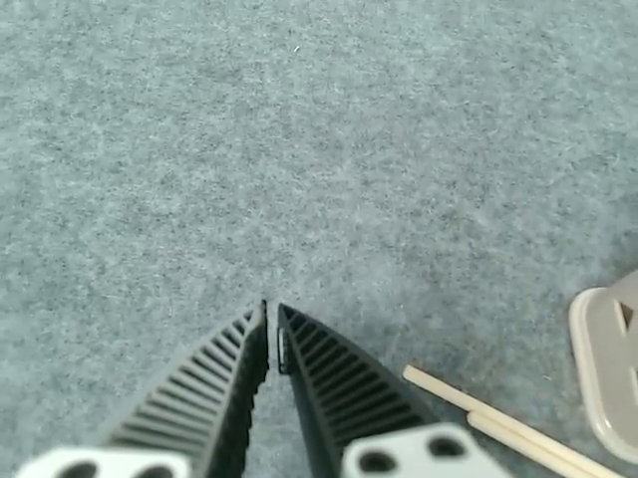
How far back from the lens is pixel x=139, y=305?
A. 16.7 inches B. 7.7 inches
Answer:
B. 7.7 inches
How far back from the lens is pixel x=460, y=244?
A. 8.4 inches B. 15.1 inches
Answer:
A. 8.4 inches
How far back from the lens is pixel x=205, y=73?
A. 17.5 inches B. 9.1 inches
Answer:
B. 9.1 inches
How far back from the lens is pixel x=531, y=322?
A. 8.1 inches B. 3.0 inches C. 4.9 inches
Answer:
A. 8.1 inches
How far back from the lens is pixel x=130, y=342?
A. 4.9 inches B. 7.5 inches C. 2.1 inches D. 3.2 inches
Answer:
B. 7.5 inches
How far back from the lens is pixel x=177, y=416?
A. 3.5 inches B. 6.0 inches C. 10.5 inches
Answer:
A. 3.5 inches
